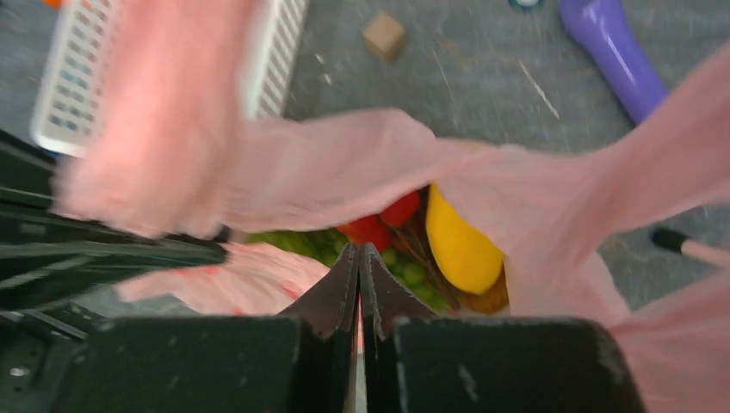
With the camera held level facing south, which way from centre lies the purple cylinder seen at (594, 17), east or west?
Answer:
west
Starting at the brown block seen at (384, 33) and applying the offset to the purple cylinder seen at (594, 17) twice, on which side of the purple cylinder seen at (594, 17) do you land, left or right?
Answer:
right
